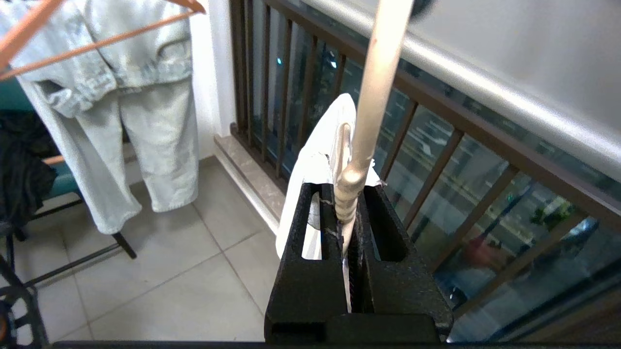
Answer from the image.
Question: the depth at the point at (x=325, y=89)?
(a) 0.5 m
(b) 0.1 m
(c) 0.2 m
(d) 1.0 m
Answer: (d) 1.0 m

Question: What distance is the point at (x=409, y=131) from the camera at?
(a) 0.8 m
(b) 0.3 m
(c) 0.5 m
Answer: (a) 0.8 m

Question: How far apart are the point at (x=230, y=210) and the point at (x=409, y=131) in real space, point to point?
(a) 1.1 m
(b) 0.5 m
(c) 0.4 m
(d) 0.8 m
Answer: (a) 1.1 m

